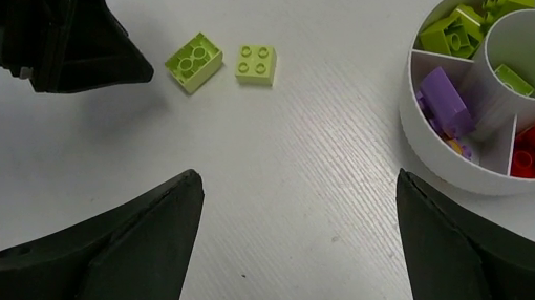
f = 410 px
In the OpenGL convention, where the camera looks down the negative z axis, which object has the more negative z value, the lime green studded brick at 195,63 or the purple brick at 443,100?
The lime green studded brick.

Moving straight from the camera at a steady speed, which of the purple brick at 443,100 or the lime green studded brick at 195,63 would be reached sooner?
The purple brick.

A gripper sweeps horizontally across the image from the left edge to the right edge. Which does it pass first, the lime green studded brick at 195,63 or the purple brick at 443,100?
The lime green studded brick.

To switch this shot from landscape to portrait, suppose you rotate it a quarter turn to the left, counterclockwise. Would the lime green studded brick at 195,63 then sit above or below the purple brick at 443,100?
Below.

